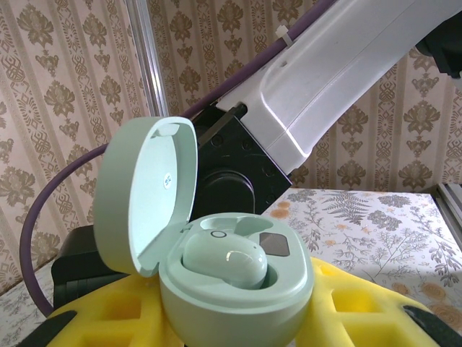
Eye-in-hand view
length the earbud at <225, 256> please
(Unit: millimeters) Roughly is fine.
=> 22mm
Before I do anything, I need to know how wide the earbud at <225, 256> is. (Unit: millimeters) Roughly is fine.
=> 12mm
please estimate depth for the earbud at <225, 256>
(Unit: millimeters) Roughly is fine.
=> 71mm
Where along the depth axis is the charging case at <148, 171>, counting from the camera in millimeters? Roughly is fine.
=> 86mm
